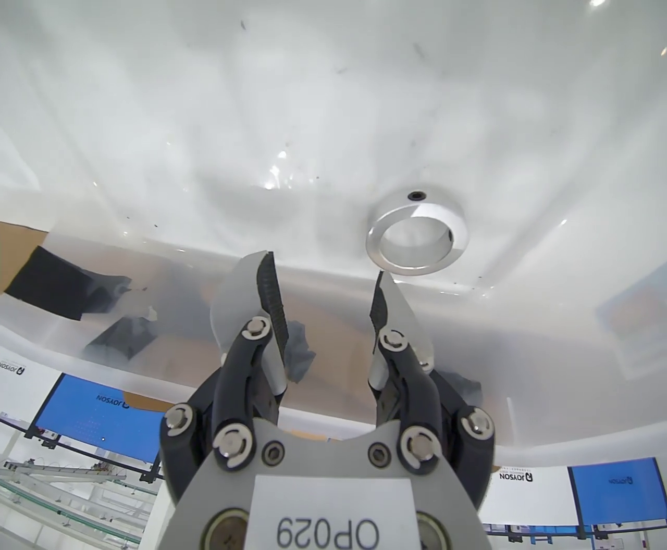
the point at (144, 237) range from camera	18.4 cm.
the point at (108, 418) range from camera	224.1 cm.
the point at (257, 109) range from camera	10.3 cm.
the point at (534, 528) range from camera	207.6 cm.
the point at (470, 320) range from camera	17.4 cm.
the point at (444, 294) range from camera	17.4 cm.
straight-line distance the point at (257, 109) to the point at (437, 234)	10.8 cm.
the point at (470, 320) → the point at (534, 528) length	362.4 cm.
